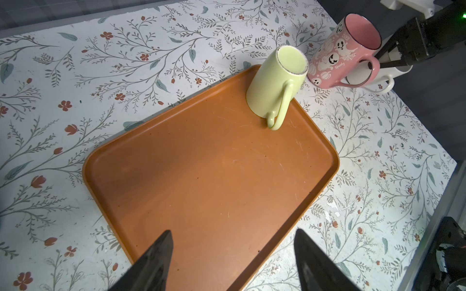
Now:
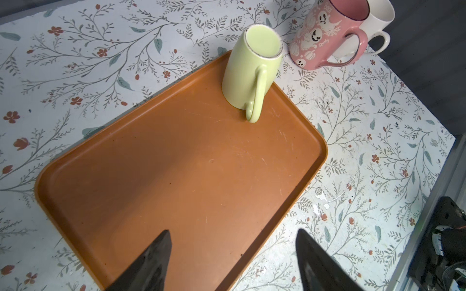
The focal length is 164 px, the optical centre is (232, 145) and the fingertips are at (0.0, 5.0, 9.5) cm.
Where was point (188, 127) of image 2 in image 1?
[215, 129]
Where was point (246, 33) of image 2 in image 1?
[278, 52]
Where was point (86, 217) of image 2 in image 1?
[123, 200]
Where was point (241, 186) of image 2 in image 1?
[260, 187]
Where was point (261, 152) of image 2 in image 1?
[279, 158]
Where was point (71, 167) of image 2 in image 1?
[112, 154]
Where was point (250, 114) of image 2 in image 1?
[273, 123]
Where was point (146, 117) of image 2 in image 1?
[180, 117]
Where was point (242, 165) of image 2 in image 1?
[261, 168]
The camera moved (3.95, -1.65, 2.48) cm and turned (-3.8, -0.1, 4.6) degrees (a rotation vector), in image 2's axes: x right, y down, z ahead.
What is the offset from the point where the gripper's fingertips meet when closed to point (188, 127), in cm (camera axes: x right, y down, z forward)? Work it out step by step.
Match in image 1: (215, 129)
Lens distortion: small
With the camera's turn undone = (215, 129) rotated by (3.8, 0.1, -4.6) degrees = (213, 119)
Disparity in x = 213 − 188 = 25 px
Pixels from centre = 213 − 232 = -19 px
Depth = (focal length × move right − pixels from centre × move ahead) / disparity = (164 × 3.95 − (-19) × 2.48) / 25 = (647.8 − (-47.12)) / 25 = 694.92 / 25 = 27.8 cm
Right of the camera ≈ -7.5 cm
Down from the camera ≈ -2.8 cm
From the fingertips = (right, down, depth) − fingertips = (-7.5, -2.8, 27.8) − (0.0, 5.0, 9.5) = (-7.5, -7.8, 18.3) cm
Would closing now pinch that exact spot? no
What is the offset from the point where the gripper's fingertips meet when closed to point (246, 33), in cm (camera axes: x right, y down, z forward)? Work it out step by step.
Match in image 1: (278, 52)
Lens distortion: small
With the camera's turn undone = (278, 52) rotated by (3.8, 0.1, -4.6) degrees = (272, 33)
Disparity in x = 272 − 246 = 26 px
Pixels from centre = 272 − 232 = 40 px
Depth = (focal length × move right − pixels from centre × move ahead) / disparity = (164 × 3.95 − 40 × 2.48) / 26 = (647.8 − 99.2) / 26 = 548.6 / 26 = 21.1 cm
Right of the camera ≈ 1.8 cm
Down from the camera ≈ -13.5 cm
From the fingertips = (right, down, depth) − fingertips = (1.8, -13.5, 21.1) − (0.0, 5.0, 9.5) = (1.8, -18.5, 11.6) cm
Would closing now pinch that exact spot? no
